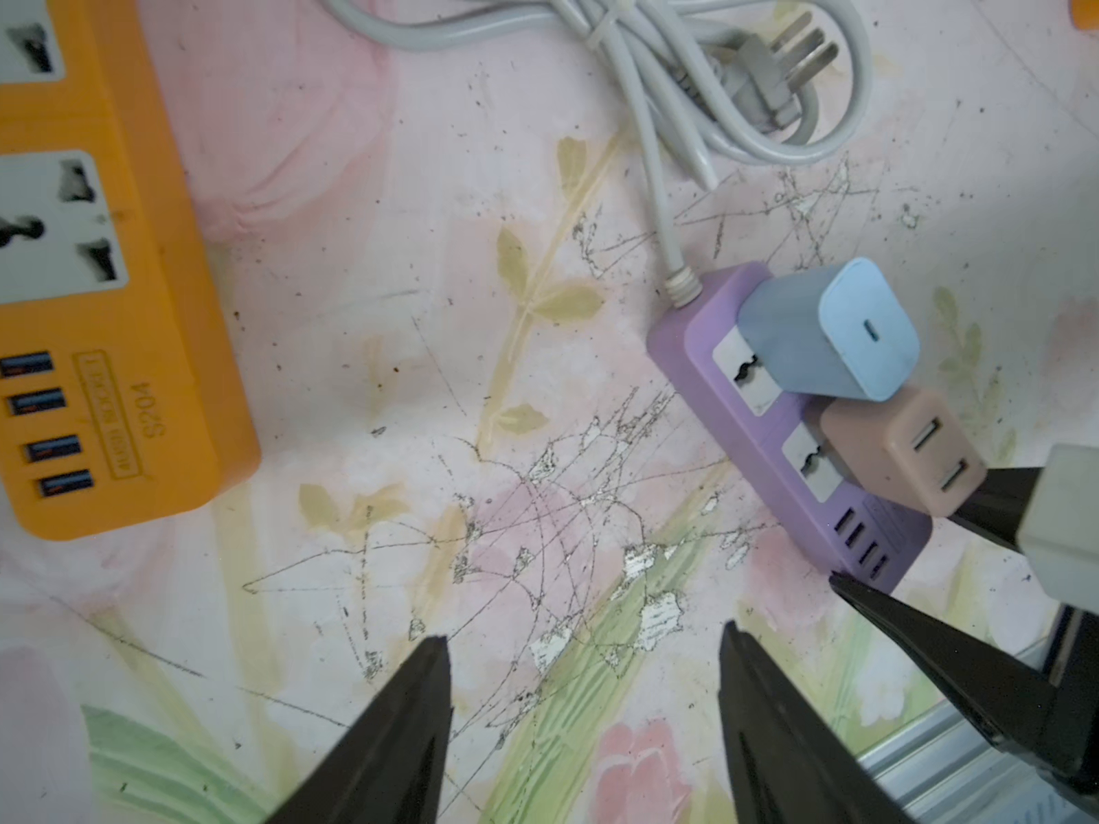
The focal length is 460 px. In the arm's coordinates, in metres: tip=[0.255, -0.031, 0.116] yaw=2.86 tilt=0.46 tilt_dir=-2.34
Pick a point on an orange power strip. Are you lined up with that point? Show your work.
Orange power strip: pixel (80, 285)
Where the gripper would land: (532, 511)
Offset right in the image ≈ -0.126 m
Offset up in the image ≈ 0.079 m
Image right, in the arm's axes = (cos(yaw), sin(yaw)) = (cos(2.86), sin(2.86)) = (-0.961, 0.278)
Image up, in the arm's axes = (-sin(yaw), cos(yaw)) = (-0.278, -0.961)
Move = offset right · image right + offset up · image up = -0.126 · (-0.961, 0.278) + 0.079 · (-0.278, -0.961) = (0.099, -0.111) m
Goal = tip + move = (0.255, -0.031) + (0.099, -0.111) = (0.354, -0.142) m
Distance to move = √(0.099² + (-0.111)²) = 0.149 m
Lined up (within 0.02 m)? 0.149 ≥ 0.02, so no
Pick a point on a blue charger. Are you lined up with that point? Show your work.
Blue charger: pixel (829, 336)
Where the gripper would land: (532, 511)
Offset right in the image ≈ 0.088 m
Offset up in the image ≈ 0.066 m
Image right, in the arm's axes = (cos(yaw), sin(yaw)) = (cos(2.86), sin(2.86)) = (-0.961, 0.278)
Image up, in the arm's axes = (-sin(yaw), cos(yaw)) = (-0.278, -0.961)
Move = offset right · image right + offset up · image up = 0.088 · (-0.961, 0.278) + 0.066 · (-0.278, -0.961) = (-0.103, -0.039) m
Goal = tip + move = (0.255, -0.031) + (-0.103, -0.039) = (0.152, -0.070) m
Distance to move = √((-0.103)² + (-0.039)²) = 0.110 m
Lined up (within 0.02 m)? 0.110 ≥ 0.02, so no
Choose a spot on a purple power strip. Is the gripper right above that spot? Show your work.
Purple power strip: pixel (811, 516)
Where the gripper would land: (532, 511)
Offset right in the image ≈ 0.119 m
Offset up in the image ≈ -0.004 m
Image right, in the arm's axes = (cos(yaw), sin(yaw)) = (cos(2.86), sin(2.86)) = (-0.961, 0.278)
Image up, in the arm's axes = (-sin(yaw), cos(yaw)) = (-0.278, -0.961)
Move = offset right · image right + offset up · image up = 0.119 · (-0.961, 0.278) + (-0.004) · (-0.278, -0.961) = (-0.113, 0.037) m
Goal = tip + move = (0.255, -0.031) + (-0.113, 0.037) = (0.142, 0.006) m
Distance to move = √((-0.113)² + 0.037²) = 0.119 m
Lined up (within 0.02 m)? 0.119 ≥ 0.02, so no
